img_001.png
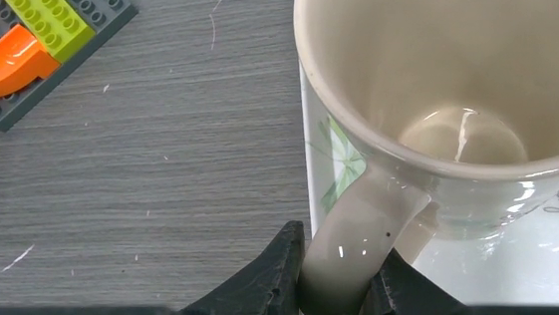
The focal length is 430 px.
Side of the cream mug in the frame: right.
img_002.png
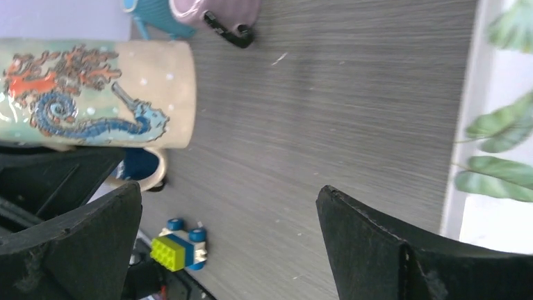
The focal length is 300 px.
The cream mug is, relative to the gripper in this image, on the left.
